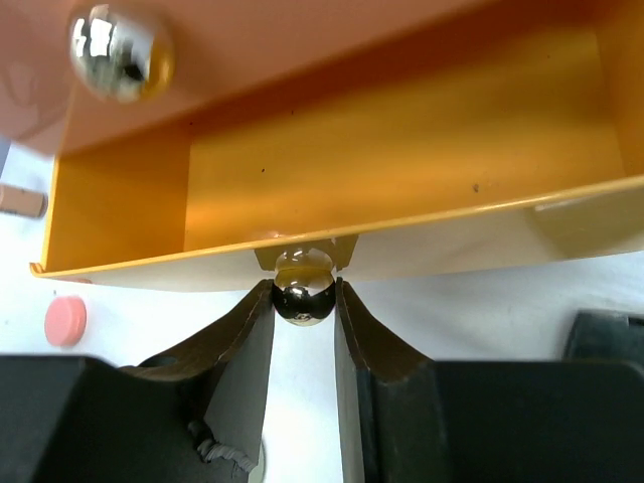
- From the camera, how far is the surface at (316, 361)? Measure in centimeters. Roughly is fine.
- 29 cm or so.
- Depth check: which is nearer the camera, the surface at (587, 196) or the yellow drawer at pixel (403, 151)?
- The surface at (587, 196), by the look of it.
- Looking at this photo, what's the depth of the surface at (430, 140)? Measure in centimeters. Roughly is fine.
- It's roughly 17 cm from the lens.
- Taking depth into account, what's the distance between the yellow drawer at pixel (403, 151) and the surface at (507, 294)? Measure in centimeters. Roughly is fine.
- Around 12 cm, point to point.
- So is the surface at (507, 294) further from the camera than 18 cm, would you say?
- yes
